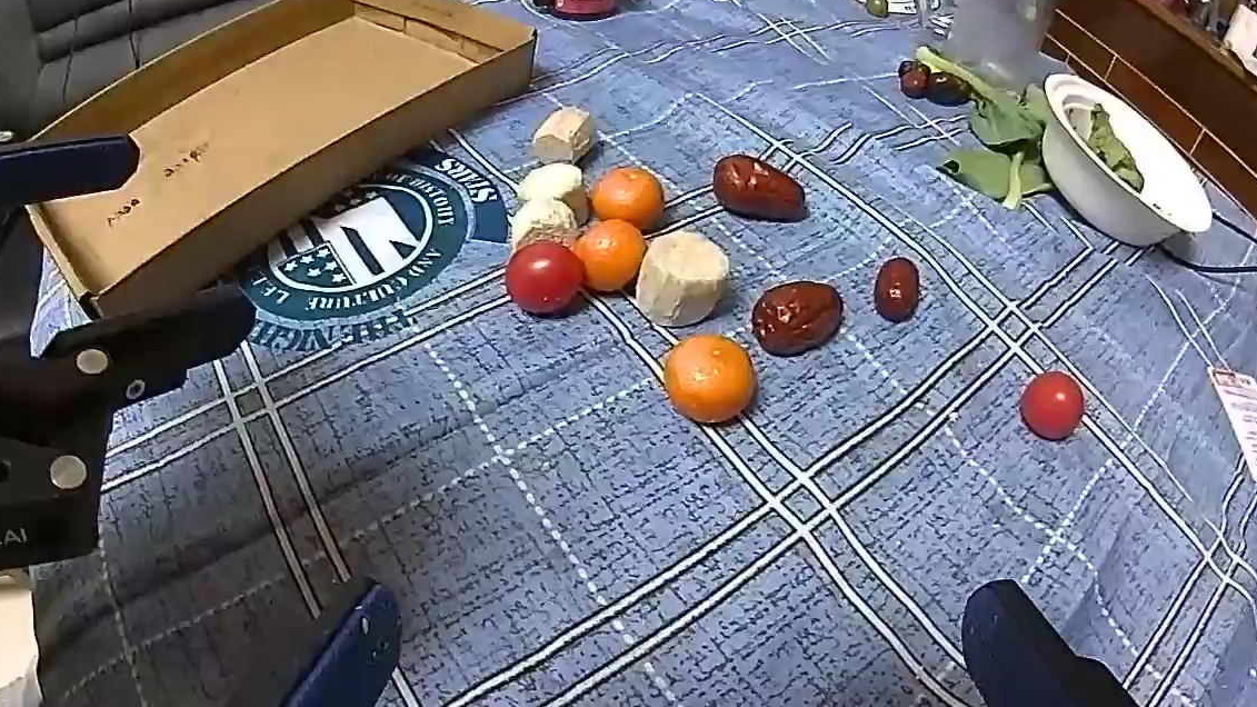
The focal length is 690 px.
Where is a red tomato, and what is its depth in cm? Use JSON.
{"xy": [546, 277], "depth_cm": 27.2}
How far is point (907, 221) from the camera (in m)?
0.354
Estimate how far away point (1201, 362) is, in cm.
31.9
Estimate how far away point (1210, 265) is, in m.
0.387
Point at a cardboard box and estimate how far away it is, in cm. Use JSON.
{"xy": [311, 91], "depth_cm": 38.0}
